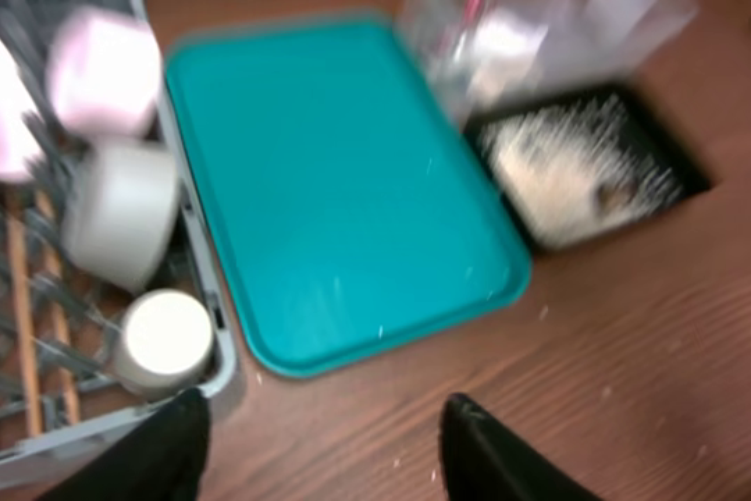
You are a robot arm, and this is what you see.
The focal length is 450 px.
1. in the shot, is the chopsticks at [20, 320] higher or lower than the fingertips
higher
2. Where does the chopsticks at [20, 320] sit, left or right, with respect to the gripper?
left
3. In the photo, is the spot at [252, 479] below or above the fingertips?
below
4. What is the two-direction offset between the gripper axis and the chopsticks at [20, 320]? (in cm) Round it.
left by 25cm and down by 14cm
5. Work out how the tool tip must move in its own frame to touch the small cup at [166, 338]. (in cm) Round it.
left by 11cm, down by 11cm and forward by 17cm
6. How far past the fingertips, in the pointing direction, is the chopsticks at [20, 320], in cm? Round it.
23cm
